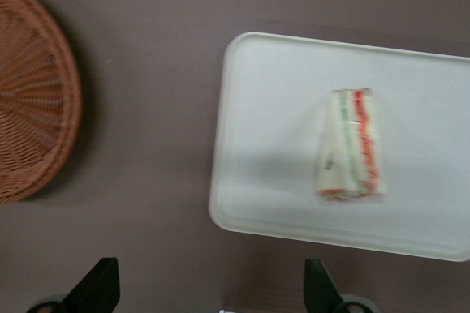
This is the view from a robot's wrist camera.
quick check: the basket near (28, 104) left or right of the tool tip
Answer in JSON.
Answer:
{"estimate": "left"}
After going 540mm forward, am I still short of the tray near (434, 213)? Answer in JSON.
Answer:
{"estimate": false}
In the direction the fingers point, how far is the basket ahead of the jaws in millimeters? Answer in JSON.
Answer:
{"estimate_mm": 278}
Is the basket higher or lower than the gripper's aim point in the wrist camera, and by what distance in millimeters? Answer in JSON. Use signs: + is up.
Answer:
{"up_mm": 85}
